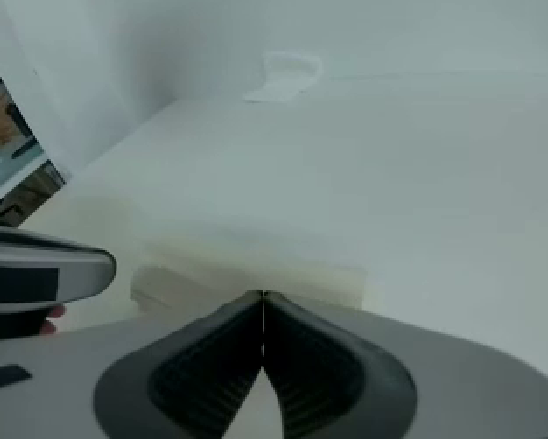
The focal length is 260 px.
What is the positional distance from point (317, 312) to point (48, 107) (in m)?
0.824

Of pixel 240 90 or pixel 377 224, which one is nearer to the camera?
pixel 377 224

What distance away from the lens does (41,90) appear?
49.0cm

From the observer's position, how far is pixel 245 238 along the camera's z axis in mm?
229

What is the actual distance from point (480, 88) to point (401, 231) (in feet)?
0.911

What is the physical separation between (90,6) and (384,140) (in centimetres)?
77.4

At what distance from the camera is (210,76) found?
0.501 m

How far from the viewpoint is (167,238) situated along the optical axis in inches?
9.99

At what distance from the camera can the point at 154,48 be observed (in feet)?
1.620

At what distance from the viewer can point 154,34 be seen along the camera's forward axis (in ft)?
1.524

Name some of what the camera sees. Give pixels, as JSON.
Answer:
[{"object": "case", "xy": [237, 280]}]

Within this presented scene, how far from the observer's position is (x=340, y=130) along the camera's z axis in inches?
11.93

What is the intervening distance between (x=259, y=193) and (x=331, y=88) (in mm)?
251

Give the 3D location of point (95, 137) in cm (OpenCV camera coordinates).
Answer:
(-51.0, -21.3, 63.9)

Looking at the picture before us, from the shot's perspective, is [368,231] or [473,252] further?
[368,231]

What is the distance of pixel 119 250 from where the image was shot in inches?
10.18

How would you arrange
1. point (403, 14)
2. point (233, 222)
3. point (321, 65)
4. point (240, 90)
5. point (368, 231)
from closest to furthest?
point (368, 231), point (233, 222), point (403, 14), point (321, 65), point (240, 90)

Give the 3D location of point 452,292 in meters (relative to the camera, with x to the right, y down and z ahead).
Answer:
(0.110, 0.050, 0.150)
